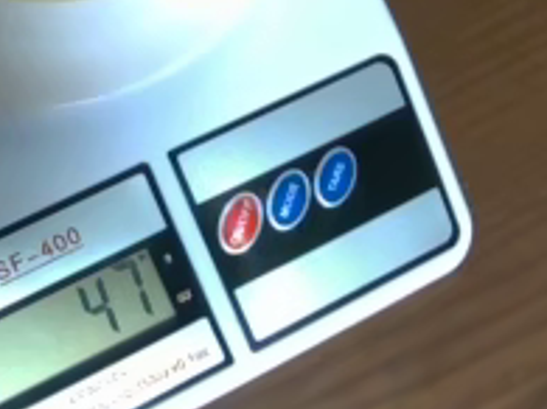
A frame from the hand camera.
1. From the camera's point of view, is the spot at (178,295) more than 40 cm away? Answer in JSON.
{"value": false}
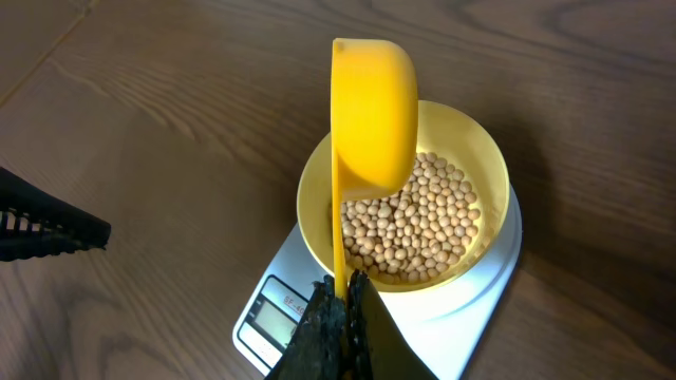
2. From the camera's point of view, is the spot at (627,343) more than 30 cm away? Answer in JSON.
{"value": false}
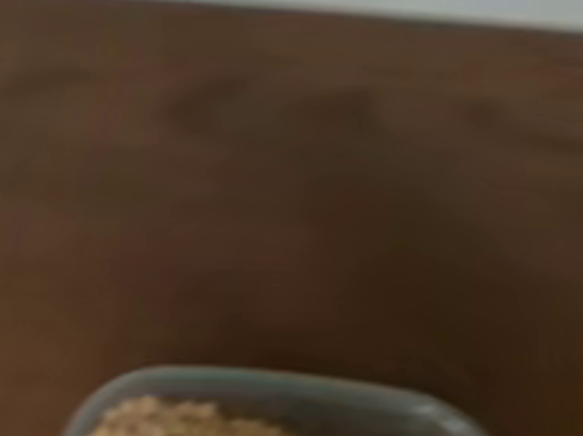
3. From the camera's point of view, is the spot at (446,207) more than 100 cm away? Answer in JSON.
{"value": false}
